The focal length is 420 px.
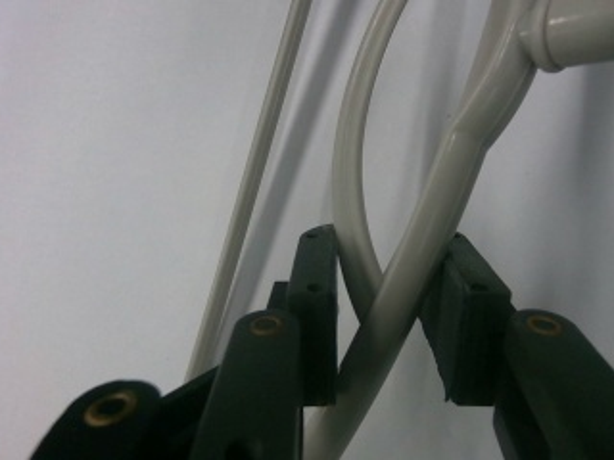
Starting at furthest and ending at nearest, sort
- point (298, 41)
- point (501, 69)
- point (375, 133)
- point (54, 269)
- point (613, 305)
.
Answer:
point (54, 269) → point (298, 41) → point (375, 133) → point (613, 305) → point (501, 69)

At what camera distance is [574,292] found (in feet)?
0.36

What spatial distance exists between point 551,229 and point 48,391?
0.751 feet

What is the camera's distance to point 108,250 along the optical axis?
0.691ft

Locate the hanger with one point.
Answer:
(476, 106)

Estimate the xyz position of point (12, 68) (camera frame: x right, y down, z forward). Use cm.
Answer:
(-20.2, -11.2, 30.3)

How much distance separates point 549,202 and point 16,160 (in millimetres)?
298

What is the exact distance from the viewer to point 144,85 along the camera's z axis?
8.92 inches

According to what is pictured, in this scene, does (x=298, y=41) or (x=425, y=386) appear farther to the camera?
(x=298, y=41)

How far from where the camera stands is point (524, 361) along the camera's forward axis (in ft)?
0.20

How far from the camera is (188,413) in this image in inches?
2.57

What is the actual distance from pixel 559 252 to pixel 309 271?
78mm

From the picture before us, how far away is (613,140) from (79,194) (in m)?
0.24

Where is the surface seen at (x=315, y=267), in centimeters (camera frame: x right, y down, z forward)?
(0.2, 0.8, 8.8)

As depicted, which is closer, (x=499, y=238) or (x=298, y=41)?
(x=499, y=238)

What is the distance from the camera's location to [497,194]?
127mm

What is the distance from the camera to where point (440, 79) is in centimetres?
14.6

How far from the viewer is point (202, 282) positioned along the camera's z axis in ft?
0.58
